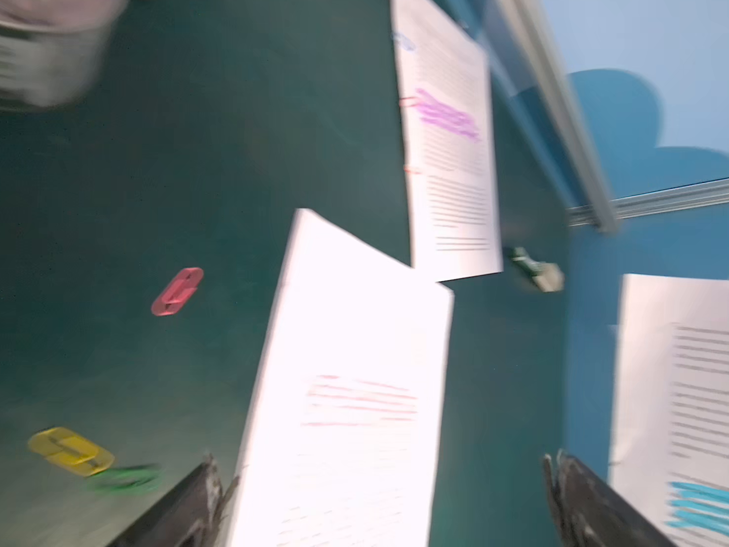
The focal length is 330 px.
If a scanner read the photo column by column starting from the right, which would it reach first: the red clip at pixel 182,286 or the yellow clip at pixel 57,444?
Options: the yellow clip | the red clip
the red clip

In 'from the camera, the red clip at pixel 182,286 is on the ___ of the yellow clip at pixel 57,444', which option is correct, right or left?
Options: right | left
right

